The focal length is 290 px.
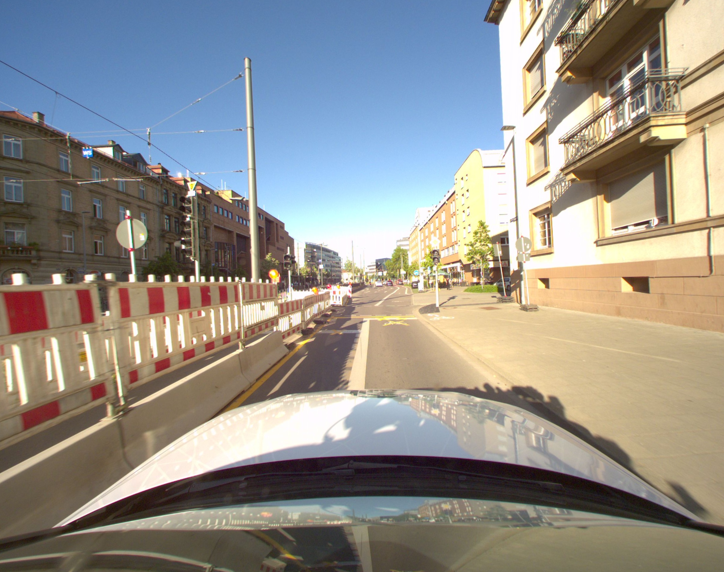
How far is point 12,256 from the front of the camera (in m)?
24.0

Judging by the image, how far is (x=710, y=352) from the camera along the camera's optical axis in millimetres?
4458

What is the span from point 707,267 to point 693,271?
0.94 ft

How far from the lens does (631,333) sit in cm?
607

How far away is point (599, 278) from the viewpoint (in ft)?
29.1

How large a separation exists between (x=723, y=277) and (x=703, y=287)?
1.38 ft

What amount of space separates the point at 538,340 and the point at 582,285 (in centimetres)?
521

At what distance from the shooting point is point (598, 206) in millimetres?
8752

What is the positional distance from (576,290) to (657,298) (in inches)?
114

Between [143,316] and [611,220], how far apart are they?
1141 cm

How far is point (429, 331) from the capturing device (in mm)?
8657

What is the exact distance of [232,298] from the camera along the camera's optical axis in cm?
431

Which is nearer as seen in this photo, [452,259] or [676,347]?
[676,347]

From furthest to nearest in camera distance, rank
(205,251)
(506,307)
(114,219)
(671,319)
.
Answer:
1. (205,251)
2. (114,219)
3. (506,307)
4. (671,319)

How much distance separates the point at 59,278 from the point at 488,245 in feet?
137

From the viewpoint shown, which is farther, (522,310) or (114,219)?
(114,219)

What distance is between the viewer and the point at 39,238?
25.6 meters

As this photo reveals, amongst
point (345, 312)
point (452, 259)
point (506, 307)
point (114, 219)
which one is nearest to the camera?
point (506, 307)

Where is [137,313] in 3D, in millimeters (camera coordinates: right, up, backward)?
(-2012, -244, -2654)

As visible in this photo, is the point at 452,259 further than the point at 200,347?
Yes

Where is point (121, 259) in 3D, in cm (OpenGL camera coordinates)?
(-2720, 302, -3340)

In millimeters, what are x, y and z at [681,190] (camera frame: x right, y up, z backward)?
(7279, 2150, -6337)

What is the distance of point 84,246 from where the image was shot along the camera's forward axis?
2578 centimetres
